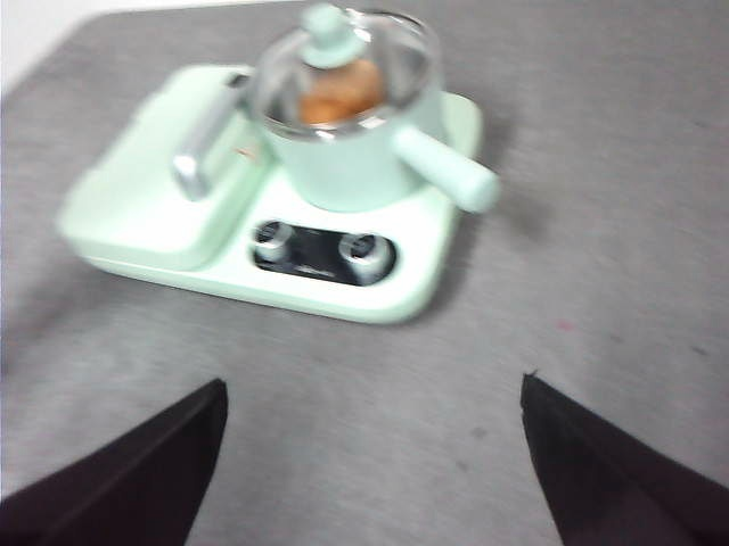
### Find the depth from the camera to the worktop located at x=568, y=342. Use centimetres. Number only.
39.0

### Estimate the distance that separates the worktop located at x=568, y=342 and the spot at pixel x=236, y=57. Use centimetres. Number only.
64.6

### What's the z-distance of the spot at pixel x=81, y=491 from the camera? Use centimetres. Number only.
7.5

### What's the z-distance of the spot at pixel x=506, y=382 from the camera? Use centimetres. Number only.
38.3

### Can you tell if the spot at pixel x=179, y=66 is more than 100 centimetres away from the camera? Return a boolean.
False

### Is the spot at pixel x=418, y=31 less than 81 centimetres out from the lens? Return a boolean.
True

